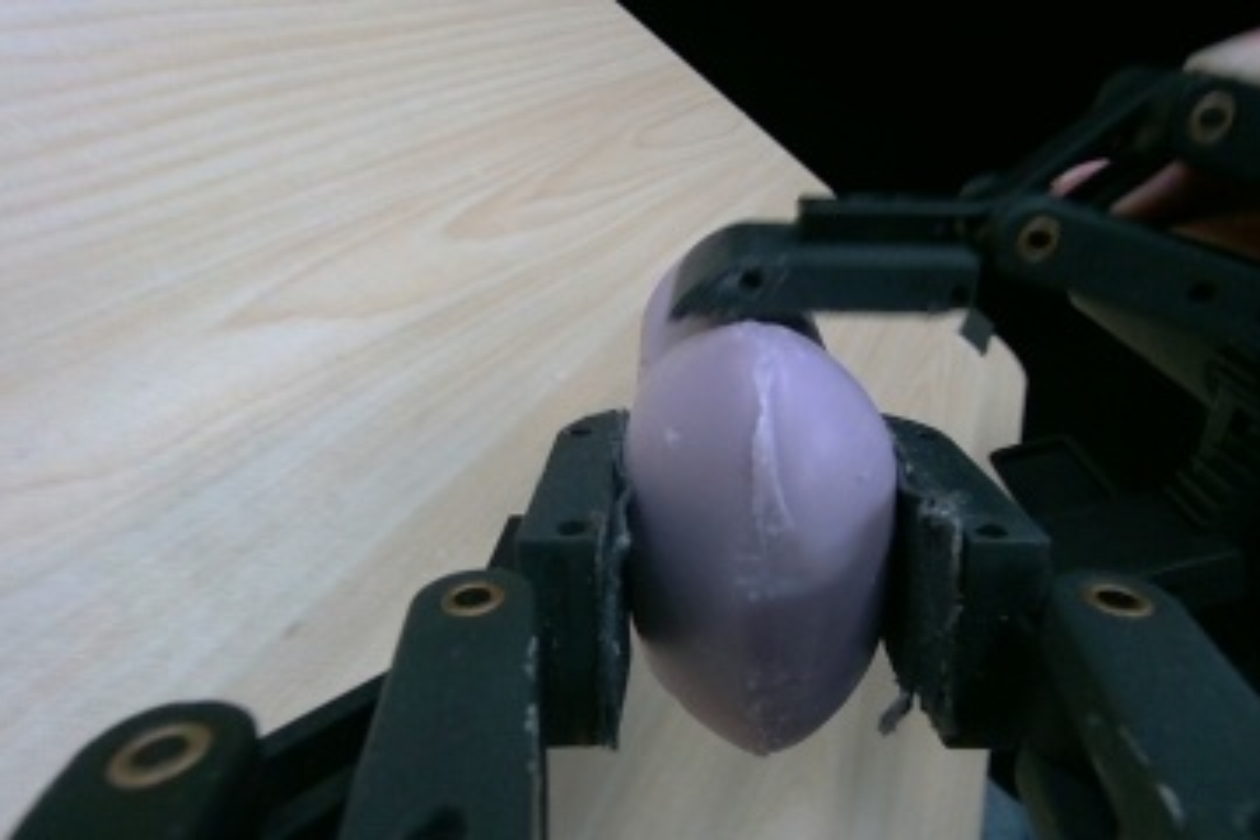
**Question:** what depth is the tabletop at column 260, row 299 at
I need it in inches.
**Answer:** 8.2 in

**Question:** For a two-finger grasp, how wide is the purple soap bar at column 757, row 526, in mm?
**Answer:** 29 mm

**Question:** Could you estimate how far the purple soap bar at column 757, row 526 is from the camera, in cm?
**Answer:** 7.7 cm

